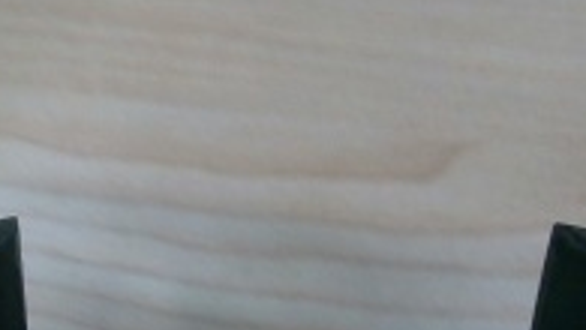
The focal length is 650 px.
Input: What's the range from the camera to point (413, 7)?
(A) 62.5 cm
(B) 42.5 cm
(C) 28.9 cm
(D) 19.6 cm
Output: (D) 19.6 cm
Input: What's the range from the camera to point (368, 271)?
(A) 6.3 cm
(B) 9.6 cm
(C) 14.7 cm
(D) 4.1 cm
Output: (C) 14.7 cm
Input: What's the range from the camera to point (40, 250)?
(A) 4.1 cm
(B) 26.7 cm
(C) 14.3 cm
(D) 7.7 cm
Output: (C) 14.3 cm
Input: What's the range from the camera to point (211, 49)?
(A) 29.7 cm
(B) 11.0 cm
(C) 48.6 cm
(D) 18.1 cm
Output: (D) 18.1 cm
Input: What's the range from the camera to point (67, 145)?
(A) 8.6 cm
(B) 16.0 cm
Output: (B) 16.0 cm
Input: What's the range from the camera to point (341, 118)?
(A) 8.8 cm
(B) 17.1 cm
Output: (B) 17.1 cm
